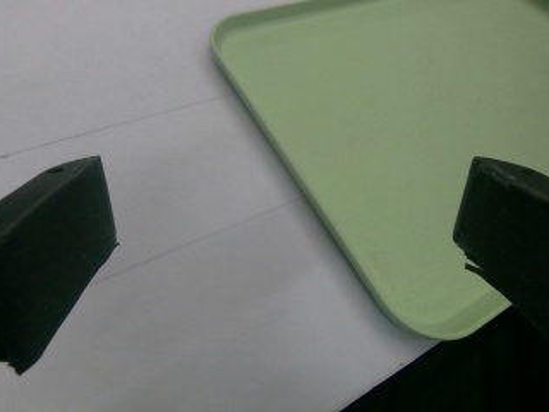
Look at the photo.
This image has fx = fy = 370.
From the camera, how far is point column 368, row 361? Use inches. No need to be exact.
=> 8
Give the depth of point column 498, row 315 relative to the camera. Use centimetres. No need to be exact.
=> 23
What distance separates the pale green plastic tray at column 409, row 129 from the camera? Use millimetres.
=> 292
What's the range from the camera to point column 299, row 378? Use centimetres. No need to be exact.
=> 19
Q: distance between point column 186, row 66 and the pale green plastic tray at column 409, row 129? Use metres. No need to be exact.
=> 0.18
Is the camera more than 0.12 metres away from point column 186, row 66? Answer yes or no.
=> Yes
